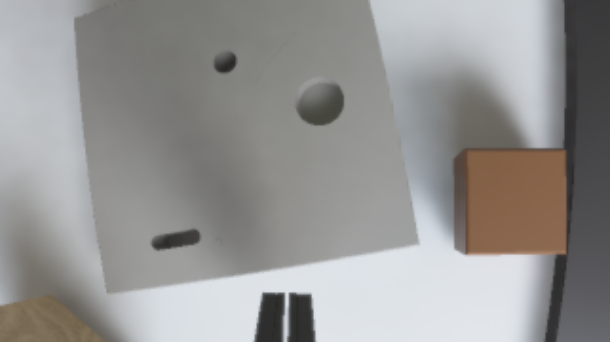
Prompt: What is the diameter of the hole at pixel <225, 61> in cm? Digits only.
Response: 0.7

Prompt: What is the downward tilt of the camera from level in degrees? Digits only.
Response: 80

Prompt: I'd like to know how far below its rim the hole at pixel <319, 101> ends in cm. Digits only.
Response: 0.7

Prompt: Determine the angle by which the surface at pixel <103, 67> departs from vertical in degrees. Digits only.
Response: 90

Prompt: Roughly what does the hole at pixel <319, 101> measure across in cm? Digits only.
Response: 1.4

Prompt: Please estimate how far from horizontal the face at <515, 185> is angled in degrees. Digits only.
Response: 0

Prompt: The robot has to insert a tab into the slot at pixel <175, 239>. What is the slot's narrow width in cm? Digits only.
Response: 0.5

